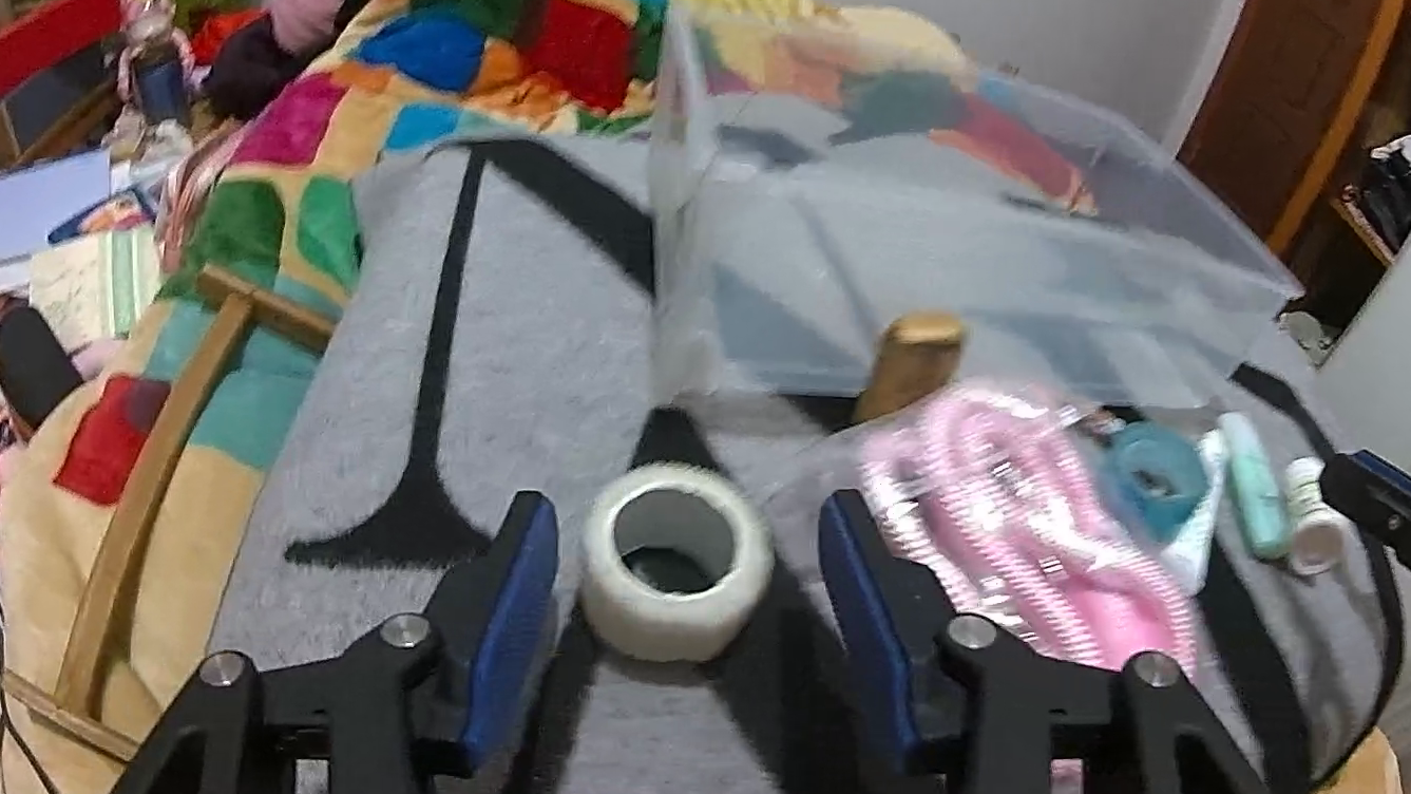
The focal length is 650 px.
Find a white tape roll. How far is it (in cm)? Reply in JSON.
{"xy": [669, 507], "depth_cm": 13.6}
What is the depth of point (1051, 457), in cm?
16.2
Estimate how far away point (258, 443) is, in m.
0.267
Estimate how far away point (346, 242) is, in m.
0.394
